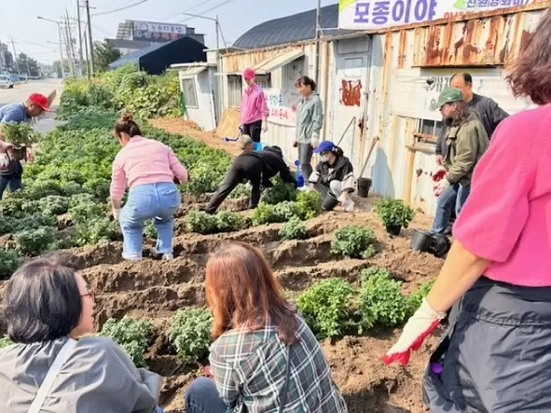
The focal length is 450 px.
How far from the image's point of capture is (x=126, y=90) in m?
26.8

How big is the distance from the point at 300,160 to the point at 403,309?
16.2ft

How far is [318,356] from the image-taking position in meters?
2.21

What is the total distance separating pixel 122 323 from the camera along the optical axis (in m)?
3.57

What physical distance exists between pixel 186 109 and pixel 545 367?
893 inches

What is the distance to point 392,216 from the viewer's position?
5586mm

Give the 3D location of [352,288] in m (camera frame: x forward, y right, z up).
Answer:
(4.26, 0.74, -0.78)

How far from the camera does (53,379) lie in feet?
6.03

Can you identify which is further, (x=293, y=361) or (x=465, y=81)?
(x=465, y=81)

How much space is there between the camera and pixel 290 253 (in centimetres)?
544

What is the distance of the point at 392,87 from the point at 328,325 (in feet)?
16.8

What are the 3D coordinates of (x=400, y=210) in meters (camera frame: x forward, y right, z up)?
(5.60, 1.56, -0.05)

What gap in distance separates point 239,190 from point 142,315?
3.80m

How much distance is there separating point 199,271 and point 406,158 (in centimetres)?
409

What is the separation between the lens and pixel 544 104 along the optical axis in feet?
4.27

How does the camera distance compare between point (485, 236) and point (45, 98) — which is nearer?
point (485, 236)

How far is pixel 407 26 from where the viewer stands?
6989mm

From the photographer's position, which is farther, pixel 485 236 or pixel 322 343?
pixel 322 343

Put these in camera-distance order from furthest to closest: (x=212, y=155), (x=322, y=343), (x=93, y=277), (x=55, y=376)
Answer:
(x=212, y=155) → (x=93, y=277) → (x=322, y=343) → (x=55, y=376)

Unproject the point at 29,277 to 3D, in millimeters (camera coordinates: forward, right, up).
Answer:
(1965, -1075, -310)

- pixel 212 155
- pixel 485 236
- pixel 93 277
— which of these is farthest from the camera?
pixel 212 155

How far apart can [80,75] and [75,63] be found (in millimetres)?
25325

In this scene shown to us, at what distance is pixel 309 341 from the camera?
220 centimetres
